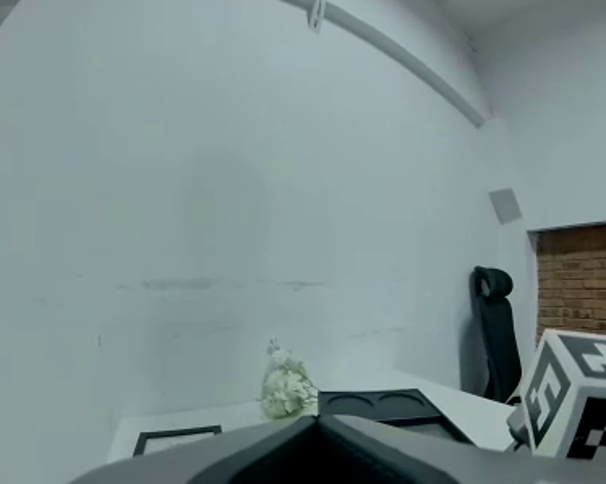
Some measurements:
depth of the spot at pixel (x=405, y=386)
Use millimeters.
568 mm.

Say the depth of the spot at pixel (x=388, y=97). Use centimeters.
93.9 cm.

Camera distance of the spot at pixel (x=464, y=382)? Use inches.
35.3 in.

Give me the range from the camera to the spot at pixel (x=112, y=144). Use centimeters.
47.2 cm.

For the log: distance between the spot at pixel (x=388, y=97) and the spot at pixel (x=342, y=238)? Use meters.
0.671 m.

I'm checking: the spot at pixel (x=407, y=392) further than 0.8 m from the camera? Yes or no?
No.

